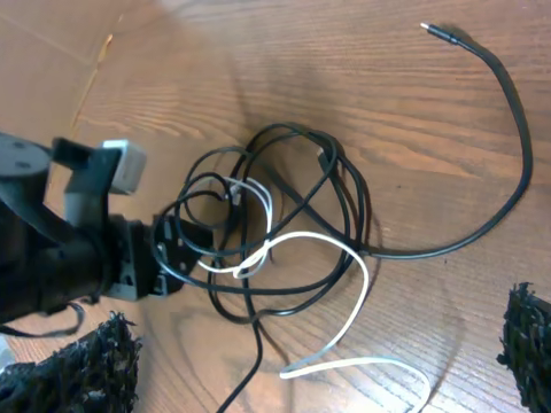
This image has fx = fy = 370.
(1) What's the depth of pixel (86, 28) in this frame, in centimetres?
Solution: Somewhere near 82.8cm.
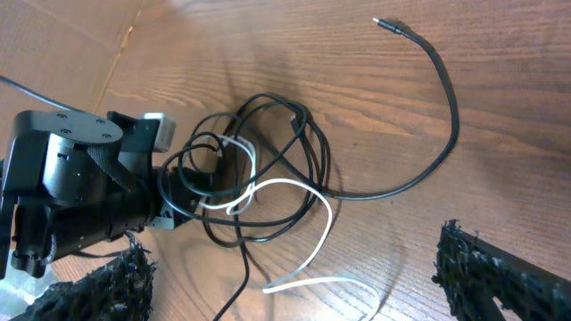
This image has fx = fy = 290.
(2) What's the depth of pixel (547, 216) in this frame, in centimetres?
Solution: Somewhere near 19.8cm.
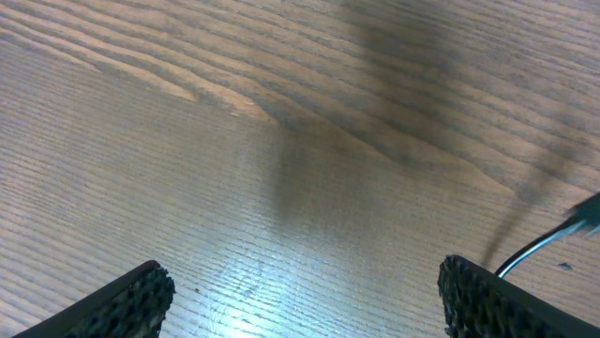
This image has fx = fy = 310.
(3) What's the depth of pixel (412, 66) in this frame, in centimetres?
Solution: Somewhere near 20.3cm.
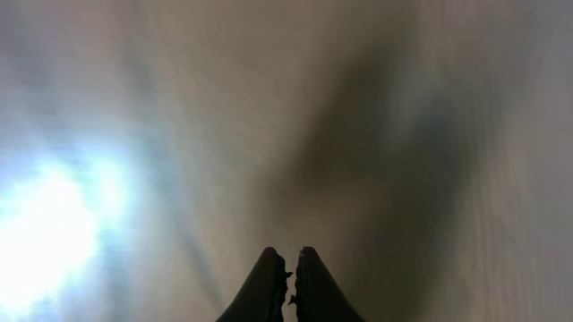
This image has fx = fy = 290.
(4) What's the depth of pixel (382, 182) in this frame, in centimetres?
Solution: Somewhere near 20.7cm.
